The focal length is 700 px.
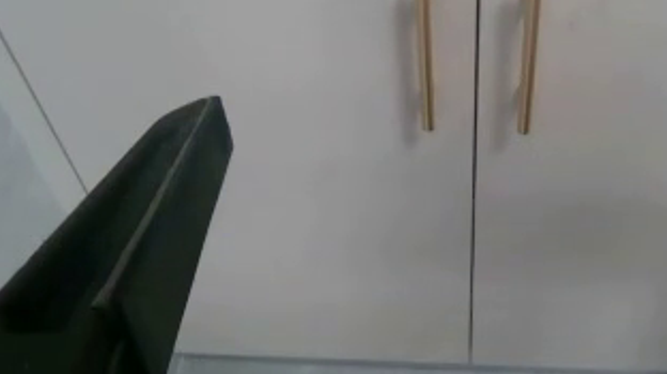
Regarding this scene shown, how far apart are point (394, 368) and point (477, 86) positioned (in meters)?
0.59

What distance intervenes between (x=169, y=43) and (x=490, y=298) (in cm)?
43.6

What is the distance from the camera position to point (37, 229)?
29.05 inches

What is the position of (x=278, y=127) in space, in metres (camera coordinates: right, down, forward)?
(-0.047, -0.052, 0.618)

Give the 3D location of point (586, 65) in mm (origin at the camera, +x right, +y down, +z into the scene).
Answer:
(194, -94, 509)

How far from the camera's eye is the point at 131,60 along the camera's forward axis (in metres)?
0.59

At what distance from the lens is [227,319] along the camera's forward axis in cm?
88.4

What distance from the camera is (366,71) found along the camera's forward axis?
554 millimetres

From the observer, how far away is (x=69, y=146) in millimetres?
690

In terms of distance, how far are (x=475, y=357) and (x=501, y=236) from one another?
258mm

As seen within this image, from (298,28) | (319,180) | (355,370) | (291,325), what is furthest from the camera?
(355,370)

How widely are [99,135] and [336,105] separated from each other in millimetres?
232

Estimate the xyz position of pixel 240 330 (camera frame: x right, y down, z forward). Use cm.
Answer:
(-11.3, 17.8, 89.8)

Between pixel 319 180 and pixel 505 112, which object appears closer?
pixel 505 112

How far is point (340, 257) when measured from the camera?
2.464 feet

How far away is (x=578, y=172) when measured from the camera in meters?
0.60

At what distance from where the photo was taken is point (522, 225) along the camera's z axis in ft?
2.18

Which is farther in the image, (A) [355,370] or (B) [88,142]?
(A) [355,370]

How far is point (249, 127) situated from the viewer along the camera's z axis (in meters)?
0.62

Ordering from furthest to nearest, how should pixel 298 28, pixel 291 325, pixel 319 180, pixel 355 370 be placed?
pixel 355 370, pixel 291 325, pixel 319 180, pixel 298 28

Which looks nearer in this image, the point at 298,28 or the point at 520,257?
the point at 298,28

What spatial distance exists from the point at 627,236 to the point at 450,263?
186 millimetres

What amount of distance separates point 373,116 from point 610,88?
0.20 metres
